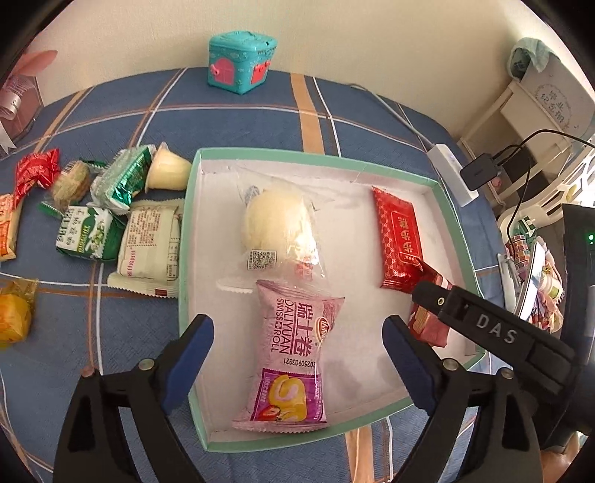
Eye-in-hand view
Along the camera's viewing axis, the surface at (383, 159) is 27.4 cm out.
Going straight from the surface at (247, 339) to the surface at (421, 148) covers 40.3 cm.
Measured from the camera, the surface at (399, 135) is 32.2 cm away.
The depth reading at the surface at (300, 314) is 13.6 cm.
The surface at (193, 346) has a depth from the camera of 8.2 cm.
